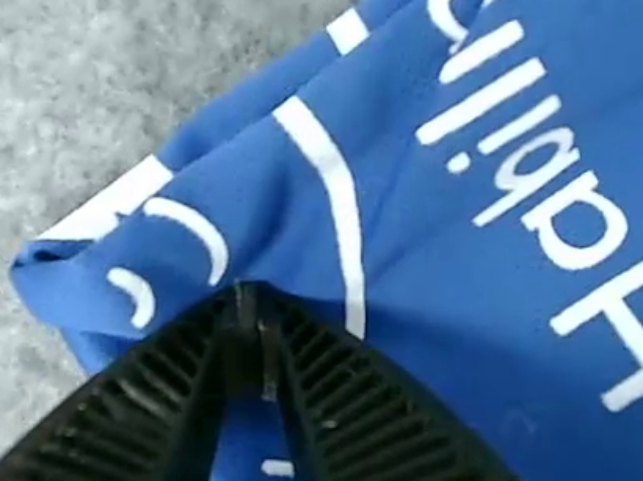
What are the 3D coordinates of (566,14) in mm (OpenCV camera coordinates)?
(41, -38, 119)

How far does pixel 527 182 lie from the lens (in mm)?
126

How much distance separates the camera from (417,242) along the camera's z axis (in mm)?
124

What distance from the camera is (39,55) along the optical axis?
0.111m

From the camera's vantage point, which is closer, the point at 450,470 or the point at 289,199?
the point at 450,470

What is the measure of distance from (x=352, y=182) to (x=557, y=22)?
4.3 cm

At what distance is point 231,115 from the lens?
0.382 ft

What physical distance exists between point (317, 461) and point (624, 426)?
0.065 m

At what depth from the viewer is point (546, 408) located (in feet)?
0.426

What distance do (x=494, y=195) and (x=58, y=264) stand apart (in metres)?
0.075

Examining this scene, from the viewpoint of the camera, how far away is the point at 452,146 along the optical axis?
0.396 feet

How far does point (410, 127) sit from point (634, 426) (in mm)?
65

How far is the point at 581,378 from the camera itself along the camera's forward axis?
0.129 meters

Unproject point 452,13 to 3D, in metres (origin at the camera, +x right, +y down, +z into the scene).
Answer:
(0.022, -0.038, 0.117)

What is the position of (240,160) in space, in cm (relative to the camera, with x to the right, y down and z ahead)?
(-1.4, -1.3, 11.8)

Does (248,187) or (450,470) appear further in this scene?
(248,187)

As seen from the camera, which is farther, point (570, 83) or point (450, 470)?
point (570, 83)

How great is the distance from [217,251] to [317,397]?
0.034 meters

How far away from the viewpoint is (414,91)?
4.66 inches

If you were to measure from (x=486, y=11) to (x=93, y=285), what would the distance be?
0.264ft

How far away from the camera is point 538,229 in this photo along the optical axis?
12.8 cm
